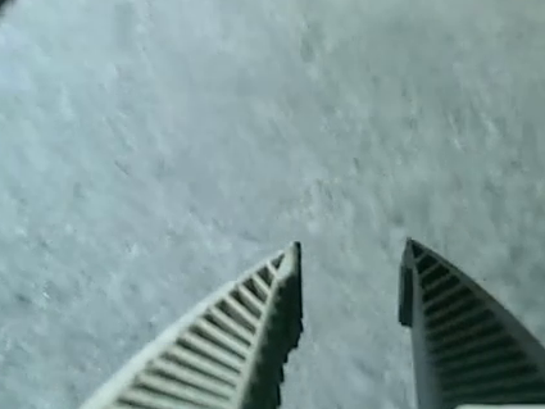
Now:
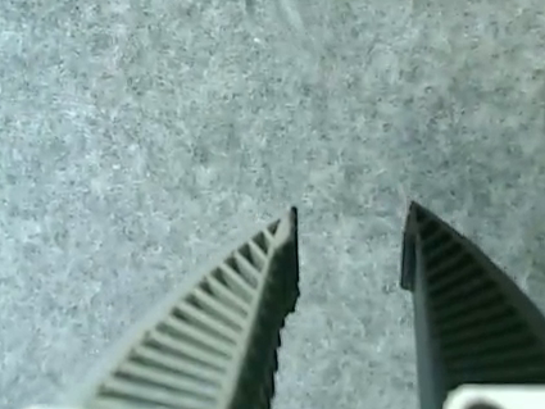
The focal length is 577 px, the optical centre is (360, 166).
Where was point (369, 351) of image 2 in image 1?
hidden
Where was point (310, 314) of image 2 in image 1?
hidden
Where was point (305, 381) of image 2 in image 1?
hidden
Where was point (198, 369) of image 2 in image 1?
on the gripper
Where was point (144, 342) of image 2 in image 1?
on the gripper
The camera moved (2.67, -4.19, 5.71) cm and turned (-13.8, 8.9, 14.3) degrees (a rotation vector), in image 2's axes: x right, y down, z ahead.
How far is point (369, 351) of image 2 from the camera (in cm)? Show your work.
Same point in image 1: hidden, so can't triangulate
Estimated depth: about 16.5 cm
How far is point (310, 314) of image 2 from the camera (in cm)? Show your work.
Same point in image 1: hidden, so can't triangulate
Estimated depth: about 16.8 cm
